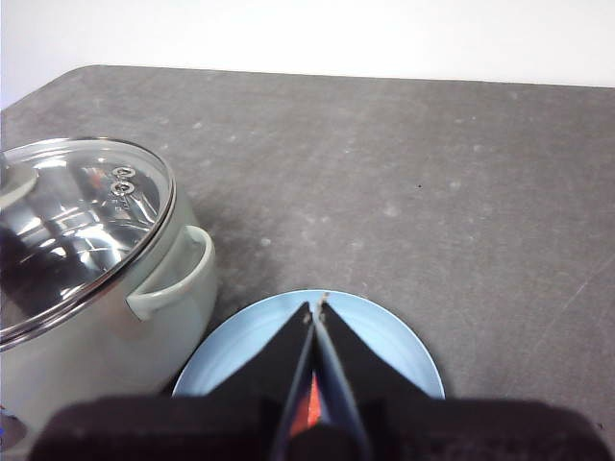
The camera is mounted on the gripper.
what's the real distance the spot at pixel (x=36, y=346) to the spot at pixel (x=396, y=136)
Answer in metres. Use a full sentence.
The distance of the spot at pixel (x=36, y=346) from the spot at pixel (x=396, y=136) is about 0.488 metres.
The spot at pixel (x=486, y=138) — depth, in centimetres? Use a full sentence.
The distance from the camera to the spot at pixel (x=486, y=138) is 57.4 centimetres.
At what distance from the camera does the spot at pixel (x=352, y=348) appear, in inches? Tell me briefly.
The depth of the spot at pixel (x=352, y=348) is 3.9 inches.
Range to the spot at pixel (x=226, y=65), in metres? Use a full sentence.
The range from the camera to the spot at pixel (x=226, y=65) is 0.852 metres.
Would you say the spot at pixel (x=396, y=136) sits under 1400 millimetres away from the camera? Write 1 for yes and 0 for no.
1
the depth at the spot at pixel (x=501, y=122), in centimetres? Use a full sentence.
The camera is separated from the spot at pixel (x=501, y=122) by 60.0 centimetres.
